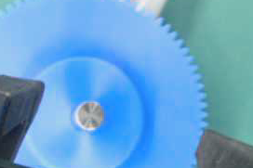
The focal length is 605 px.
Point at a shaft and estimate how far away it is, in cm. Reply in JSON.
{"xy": [88, 115], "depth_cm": 25.7}
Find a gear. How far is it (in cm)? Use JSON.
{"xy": [140, 59], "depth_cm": 26.5}
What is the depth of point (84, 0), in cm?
26.0
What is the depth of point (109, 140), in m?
0.27
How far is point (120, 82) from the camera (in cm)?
26.5
